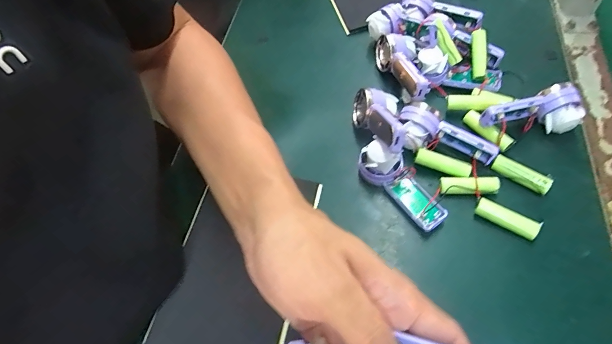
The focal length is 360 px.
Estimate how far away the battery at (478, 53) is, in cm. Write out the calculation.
Endpoints: (479, 28), (479, 79)
Real size ≈ 5.4 cm
Size in pixels = 79 − 28 = 51 px
Distance from the camera = focal length × real size / size in pixels = 360 × 5.4 / 51 = 38.1 cm
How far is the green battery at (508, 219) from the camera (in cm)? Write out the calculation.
Endpoints: (476, 205), (538, 233)
Real size ≈ 5.7 cm
Size in pixels = √((538 − 476)² + (233 − 205)²) = 68 px
Distance from the camera = focal length × real size / size in pixels = 360 × 5.7 / 68 = 30.2 cm
